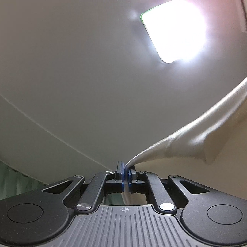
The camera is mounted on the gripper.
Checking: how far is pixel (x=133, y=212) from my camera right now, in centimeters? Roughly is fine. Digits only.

6

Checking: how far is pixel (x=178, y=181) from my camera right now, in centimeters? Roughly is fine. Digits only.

8

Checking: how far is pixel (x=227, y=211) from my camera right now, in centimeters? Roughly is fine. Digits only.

5

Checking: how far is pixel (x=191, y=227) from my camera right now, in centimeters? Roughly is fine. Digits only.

4

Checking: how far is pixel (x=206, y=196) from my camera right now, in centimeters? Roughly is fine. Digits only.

6

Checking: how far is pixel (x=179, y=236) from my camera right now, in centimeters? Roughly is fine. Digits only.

4

